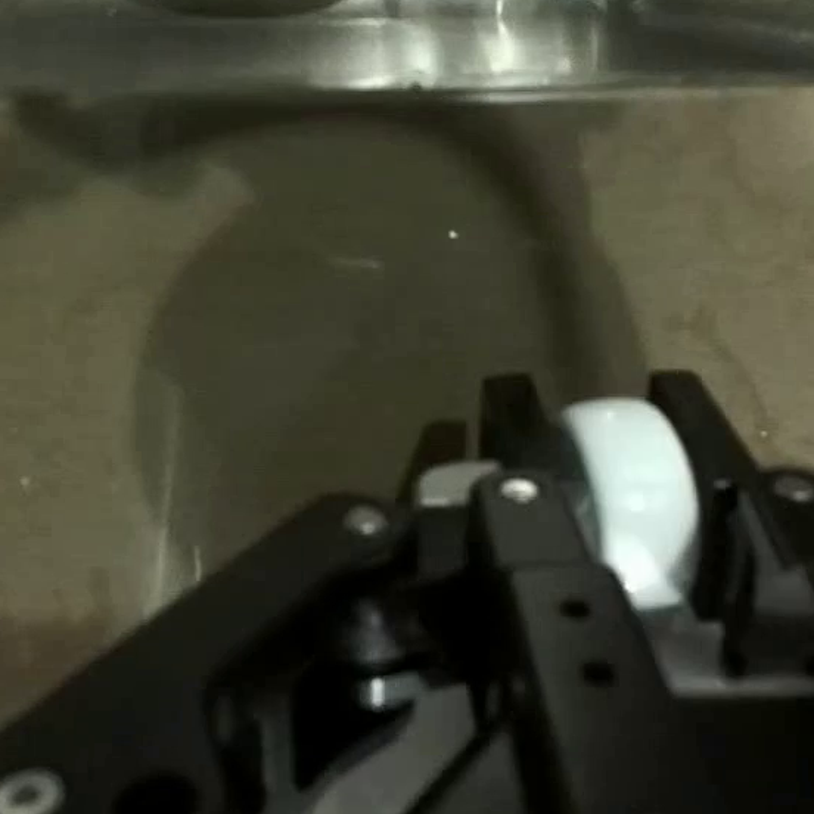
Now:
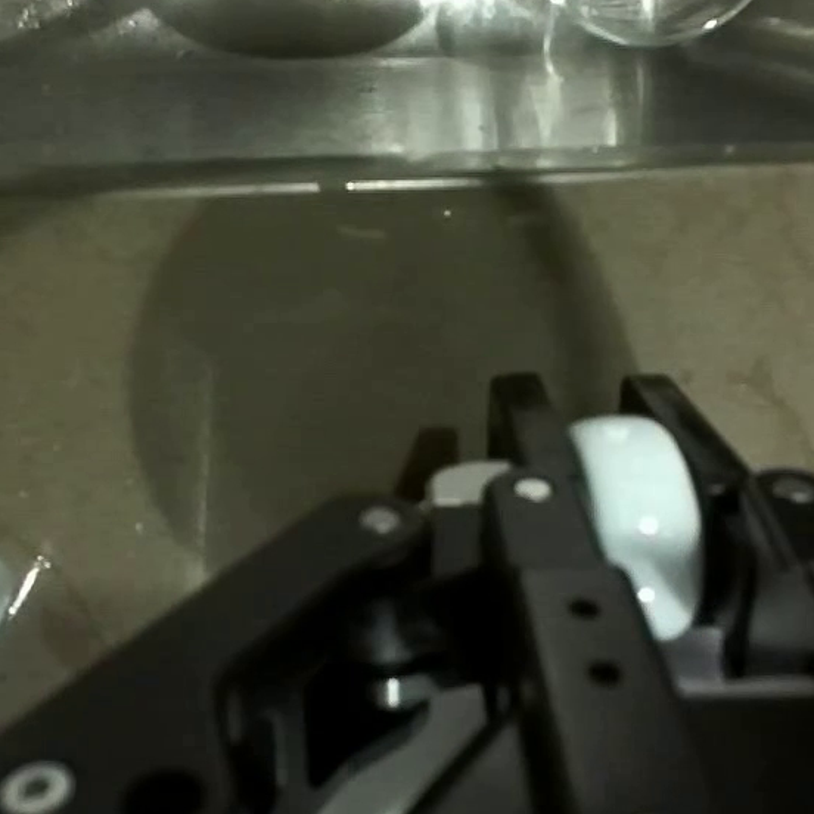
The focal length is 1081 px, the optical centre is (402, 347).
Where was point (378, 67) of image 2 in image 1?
[323, 26]
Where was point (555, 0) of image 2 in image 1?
out of view
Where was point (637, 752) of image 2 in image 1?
on the gripper
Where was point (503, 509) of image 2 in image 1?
on the gripper
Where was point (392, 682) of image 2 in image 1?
on the gripper
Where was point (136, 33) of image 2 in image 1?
out of view
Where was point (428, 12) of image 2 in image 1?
out of view
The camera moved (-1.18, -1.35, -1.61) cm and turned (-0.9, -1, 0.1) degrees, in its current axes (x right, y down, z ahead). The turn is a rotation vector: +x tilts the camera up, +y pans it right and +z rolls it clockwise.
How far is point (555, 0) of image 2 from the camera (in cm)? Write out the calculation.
Same point in image 1: out of view, so can't triangulate
Depth ≈ 36.4 cm
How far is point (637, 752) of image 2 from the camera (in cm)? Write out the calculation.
Same point in image 1: it moves with the camera, so can't triangulate
Depth ≈ 7.8 cm
